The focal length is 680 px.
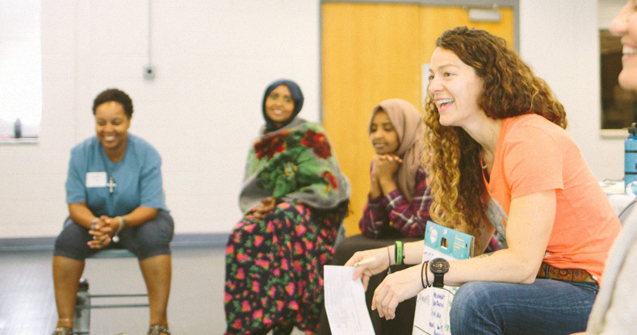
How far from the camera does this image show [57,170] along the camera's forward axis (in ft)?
18.9

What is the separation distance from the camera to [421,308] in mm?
1479

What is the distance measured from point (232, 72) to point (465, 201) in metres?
4.64

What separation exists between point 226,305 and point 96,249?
2.08ft

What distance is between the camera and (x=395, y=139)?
277 centimetres

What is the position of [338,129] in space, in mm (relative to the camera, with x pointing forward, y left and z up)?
(6181, -182, 344)

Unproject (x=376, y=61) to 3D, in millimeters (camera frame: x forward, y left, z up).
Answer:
(6238, -530, 967)

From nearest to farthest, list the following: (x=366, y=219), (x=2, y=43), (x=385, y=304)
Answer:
(x=385, y=304) < (x=366, y=219) < (x=2, y=43)

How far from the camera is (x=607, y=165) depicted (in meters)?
6.74

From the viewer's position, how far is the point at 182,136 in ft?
19.6

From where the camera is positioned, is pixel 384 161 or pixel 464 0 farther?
pixel 464 0

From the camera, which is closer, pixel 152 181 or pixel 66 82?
pixel 152 181

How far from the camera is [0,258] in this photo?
5193 mm

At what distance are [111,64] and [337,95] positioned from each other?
1998mm

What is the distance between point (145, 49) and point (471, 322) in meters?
5.08

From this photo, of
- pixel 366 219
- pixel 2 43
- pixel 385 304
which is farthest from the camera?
pixel 2 43

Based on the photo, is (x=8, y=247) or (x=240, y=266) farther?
(x=8, y=247)

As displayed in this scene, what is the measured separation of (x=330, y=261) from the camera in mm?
2956

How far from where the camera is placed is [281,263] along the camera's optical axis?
2968mm

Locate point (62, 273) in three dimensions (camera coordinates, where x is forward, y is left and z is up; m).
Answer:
(2.91, 1.11, -0.46)

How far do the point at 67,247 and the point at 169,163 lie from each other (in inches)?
120

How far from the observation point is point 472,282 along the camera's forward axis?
1.34 meters

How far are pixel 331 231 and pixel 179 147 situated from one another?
3142 millimetres
